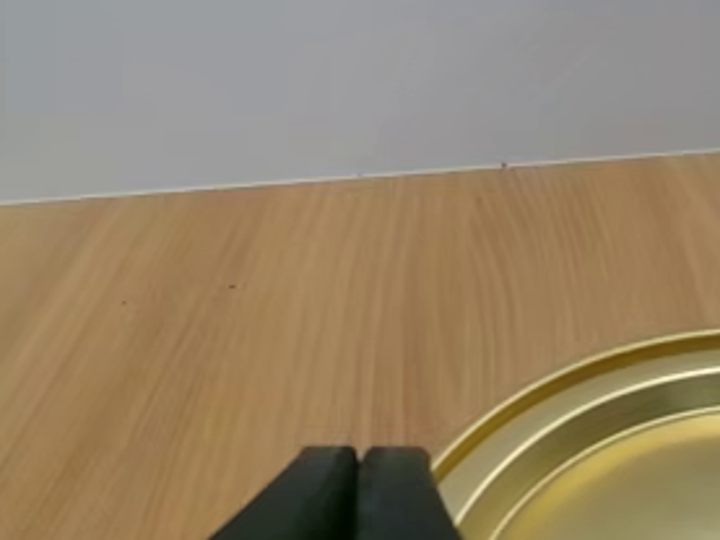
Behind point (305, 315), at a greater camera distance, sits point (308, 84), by 0.070 m.
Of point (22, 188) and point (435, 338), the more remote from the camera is point (22, 188).
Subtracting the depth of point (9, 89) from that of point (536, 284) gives -0.095 m.
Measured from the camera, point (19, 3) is 0.471 m away.
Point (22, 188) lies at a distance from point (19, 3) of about 0.101 m.
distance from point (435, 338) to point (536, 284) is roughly 0.051 m
